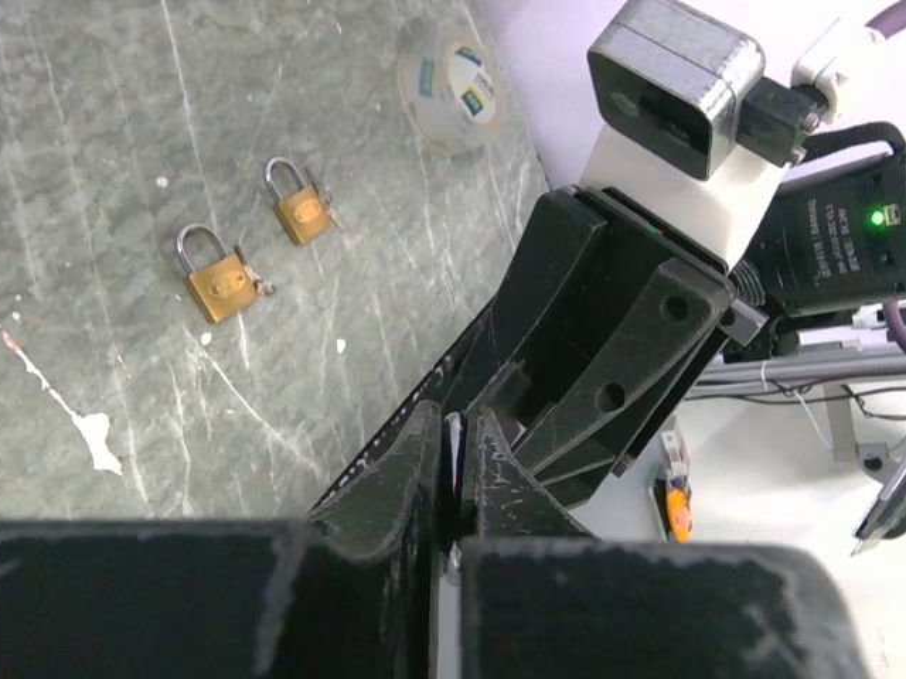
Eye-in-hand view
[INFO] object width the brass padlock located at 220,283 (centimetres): 3.6
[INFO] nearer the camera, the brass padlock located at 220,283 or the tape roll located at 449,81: brass padlock
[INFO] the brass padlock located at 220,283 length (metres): 0.058
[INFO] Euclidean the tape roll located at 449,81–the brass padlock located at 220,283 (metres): 0.300
